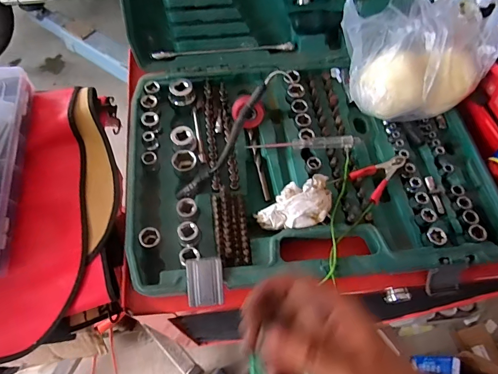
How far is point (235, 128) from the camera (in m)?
0.422
